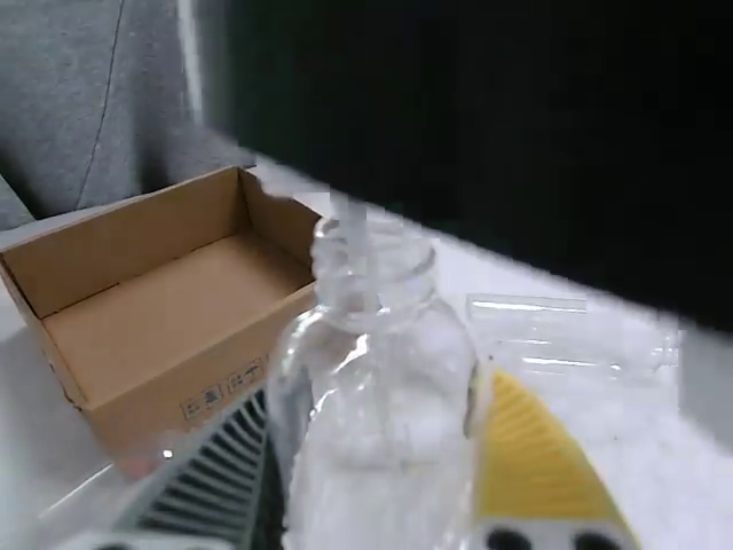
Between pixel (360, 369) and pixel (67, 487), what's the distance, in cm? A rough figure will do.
24cm

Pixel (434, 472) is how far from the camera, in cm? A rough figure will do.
9cm

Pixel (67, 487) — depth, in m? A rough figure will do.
0.26m

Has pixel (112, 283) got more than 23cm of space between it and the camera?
Yes

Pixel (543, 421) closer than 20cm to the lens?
Yes

